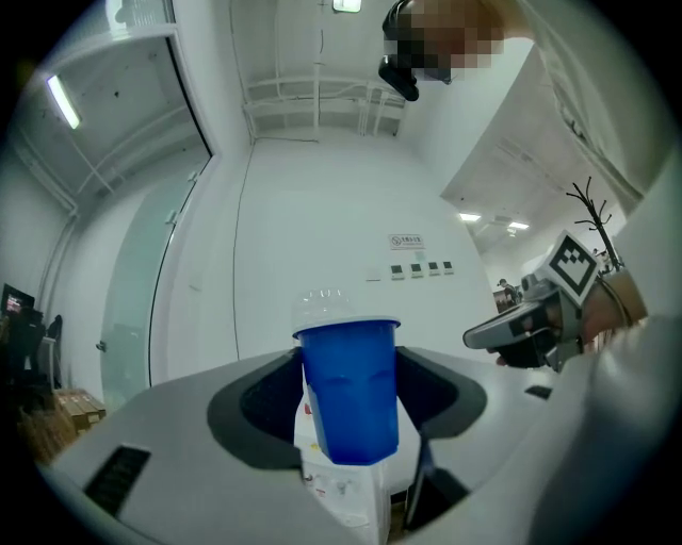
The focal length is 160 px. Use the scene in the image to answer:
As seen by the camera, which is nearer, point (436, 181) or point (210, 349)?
point (210, 349)

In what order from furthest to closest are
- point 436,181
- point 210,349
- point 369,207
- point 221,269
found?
1. point 436,181
2. point 369,207
3. point 221,269
4. point 210,349

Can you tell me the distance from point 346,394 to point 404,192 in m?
1.446

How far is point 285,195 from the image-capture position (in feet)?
3.463

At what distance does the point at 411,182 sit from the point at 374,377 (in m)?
1.603

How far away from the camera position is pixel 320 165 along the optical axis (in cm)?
122.8

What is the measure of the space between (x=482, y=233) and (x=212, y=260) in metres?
4.727

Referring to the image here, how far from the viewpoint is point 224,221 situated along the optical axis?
0.920 m

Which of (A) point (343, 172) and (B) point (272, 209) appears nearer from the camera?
(B) point (272, 209)

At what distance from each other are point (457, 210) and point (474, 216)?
231.9 centimetres

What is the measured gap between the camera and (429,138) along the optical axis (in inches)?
47.76

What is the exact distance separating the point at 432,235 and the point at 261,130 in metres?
2.230

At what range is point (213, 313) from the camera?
713 millimetres

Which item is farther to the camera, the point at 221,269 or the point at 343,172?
the point at 343,172

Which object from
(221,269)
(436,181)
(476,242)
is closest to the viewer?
(221,269)

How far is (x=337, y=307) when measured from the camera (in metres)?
0.533

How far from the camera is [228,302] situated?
74.6 centimetres

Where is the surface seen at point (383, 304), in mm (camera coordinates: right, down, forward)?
(219, 179, 846)

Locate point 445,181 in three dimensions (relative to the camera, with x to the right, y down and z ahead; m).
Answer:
(0.914, -0.803, 1.170)

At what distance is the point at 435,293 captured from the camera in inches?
35.57

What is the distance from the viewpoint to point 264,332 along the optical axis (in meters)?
0.723

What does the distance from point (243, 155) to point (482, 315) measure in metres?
2.379

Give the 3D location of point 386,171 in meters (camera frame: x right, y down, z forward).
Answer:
(0.396, -0.909, 1.294)
